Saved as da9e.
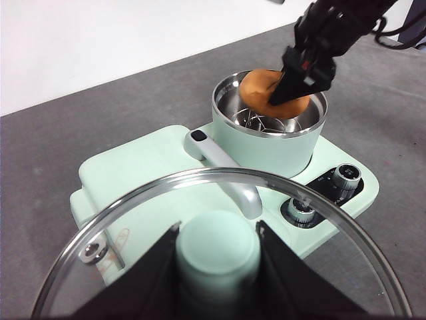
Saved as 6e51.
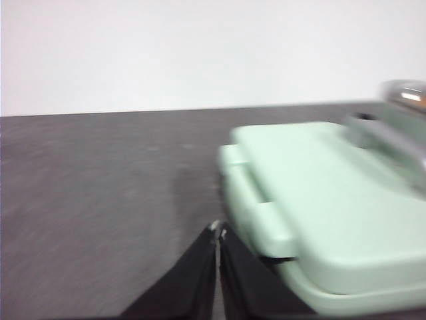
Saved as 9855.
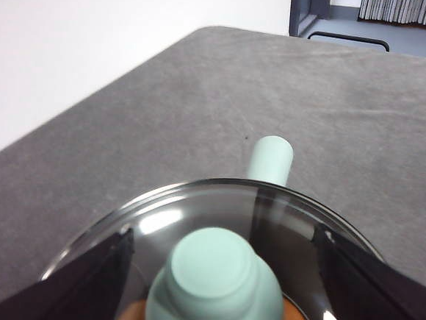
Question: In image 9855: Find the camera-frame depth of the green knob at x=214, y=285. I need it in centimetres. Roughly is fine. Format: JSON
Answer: {"result_cm": 11}

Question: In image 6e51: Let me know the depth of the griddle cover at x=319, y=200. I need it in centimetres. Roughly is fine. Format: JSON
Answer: {"result_cm": 28}

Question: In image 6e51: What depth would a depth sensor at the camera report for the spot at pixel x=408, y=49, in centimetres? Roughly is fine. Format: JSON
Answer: {"result_cm": 78}

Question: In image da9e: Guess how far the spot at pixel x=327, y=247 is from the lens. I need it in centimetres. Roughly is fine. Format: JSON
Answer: {"result_cm": 41}

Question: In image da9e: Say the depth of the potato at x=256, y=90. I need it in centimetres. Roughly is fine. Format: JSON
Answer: {"result_cm": 40}

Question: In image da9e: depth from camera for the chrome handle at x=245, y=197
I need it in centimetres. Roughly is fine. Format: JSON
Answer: {"result_cm": 33}

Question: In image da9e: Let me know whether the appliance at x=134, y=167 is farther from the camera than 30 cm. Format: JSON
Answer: {"result": true}

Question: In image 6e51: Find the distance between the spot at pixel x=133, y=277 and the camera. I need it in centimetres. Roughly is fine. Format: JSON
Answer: {"result_cm": 30}

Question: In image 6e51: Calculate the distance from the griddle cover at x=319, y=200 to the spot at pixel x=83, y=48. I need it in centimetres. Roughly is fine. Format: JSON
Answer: {"result_cm": 57}

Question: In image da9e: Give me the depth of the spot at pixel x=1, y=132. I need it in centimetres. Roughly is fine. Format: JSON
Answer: {"result_cm": 58}

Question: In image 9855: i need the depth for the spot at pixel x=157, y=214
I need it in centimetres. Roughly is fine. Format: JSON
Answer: {"result_cm": 20}

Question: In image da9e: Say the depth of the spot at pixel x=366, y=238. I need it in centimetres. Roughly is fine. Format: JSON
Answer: {"result_cm": 15}

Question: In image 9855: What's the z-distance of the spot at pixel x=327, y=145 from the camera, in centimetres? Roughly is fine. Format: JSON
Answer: {"result_cm": 44}

